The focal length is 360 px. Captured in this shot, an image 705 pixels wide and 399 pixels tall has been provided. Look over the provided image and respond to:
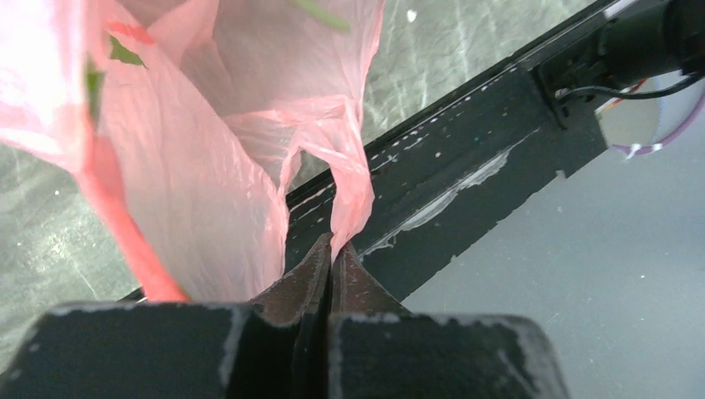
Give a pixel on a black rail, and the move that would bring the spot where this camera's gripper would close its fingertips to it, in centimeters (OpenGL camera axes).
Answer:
(465,166), offset (10.9, 4.9, -17.2)

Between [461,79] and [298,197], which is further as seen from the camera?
[461,79]

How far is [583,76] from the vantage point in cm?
34.4

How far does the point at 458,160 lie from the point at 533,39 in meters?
0.15

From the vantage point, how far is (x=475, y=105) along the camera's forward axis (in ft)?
1.06

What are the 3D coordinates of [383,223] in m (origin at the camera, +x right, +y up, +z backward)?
(0.027, -0.018, -0.299)

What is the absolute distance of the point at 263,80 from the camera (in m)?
0.27

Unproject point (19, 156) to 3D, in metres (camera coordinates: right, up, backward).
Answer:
(-0.209, 0.028, -0.224)

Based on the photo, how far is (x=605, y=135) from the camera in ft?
1.22

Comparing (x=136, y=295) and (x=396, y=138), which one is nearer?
(x=136, y=295)

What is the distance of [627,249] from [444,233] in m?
0.23

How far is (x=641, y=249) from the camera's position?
39.4 cm

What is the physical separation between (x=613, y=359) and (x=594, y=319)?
0.06 meters

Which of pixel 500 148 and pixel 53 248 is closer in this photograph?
pixel 53 248

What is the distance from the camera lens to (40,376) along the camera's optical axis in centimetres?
3.0

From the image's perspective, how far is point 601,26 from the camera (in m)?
0.35

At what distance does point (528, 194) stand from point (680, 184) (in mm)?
222

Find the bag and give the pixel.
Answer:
[208, 166]

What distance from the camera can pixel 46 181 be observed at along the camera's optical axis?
0.23 m
